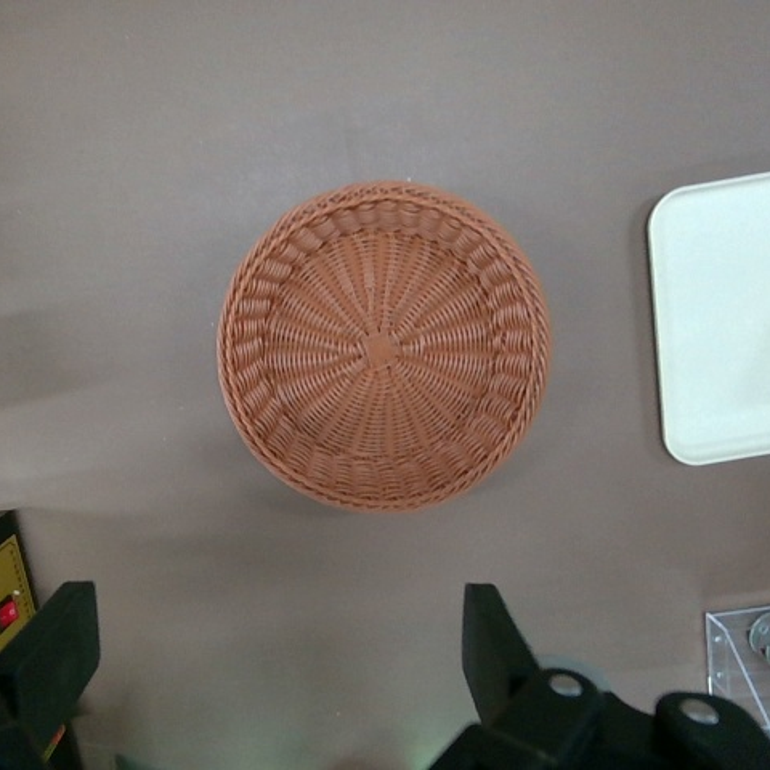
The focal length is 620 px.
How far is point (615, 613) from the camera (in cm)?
65.4
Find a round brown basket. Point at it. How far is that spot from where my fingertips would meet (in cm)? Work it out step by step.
Where the fingertips would meet: at (285, 592), depth ≈ 16.3 cm
Round brown basket: at (382, 340), depth ≈ 58.9 cm
Forward = object depth - fingertip depth = 58.9 - 16.3 = 42.6 cm
Right of the fingertips ≈ 6.0 cm
Down from the fingertips ≈ -10.2 cm
Total distance = √(forward² + right² + down²) = √(42.6² + 6.0² + (-10.2)²) = 44.2 cm
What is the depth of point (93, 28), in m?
0.556
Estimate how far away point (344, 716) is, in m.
0.685
